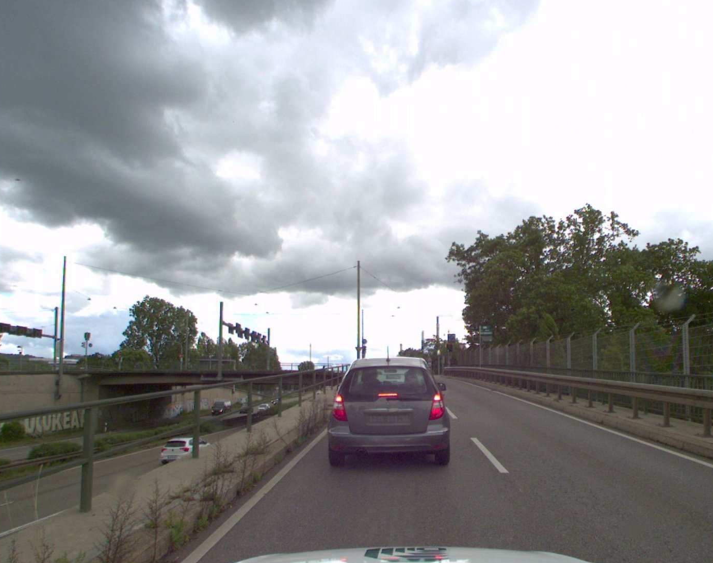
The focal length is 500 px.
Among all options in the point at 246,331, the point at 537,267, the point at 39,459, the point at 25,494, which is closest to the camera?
the point at 25,494

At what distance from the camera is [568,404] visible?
1362cm

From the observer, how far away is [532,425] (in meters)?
10.6

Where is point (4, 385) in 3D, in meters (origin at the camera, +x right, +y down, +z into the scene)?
(-30.58, 9.31, 46.05)

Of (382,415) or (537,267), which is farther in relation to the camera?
(537,267)

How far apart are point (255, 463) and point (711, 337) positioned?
9.04 m

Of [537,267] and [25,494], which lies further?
[537,267]

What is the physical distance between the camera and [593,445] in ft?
26.2

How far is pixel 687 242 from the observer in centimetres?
5611

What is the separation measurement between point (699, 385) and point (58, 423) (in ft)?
191

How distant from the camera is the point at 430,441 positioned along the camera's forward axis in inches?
257

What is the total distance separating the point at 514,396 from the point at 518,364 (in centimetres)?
659

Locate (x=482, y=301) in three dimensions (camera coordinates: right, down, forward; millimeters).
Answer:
(9762, 1535, 37640)

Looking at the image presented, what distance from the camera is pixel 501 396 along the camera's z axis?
1900 cm

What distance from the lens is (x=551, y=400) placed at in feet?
49.4

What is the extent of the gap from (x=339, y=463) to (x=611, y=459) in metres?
4.02

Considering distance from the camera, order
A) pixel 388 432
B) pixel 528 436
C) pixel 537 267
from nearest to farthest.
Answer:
pixel 388 432 → pixel 528 436 → pixel 537 267

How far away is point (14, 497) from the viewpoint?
20.8 meters

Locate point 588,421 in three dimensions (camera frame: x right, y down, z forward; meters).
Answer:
(5.54, 3.25, 11.08)

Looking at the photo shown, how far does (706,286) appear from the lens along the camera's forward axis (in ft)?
169

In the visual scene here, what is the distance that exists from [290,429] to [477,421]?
15.0ft

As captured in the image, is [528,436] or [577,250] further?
[577,250]

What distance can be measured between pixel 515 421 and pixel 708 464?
17.1 ft
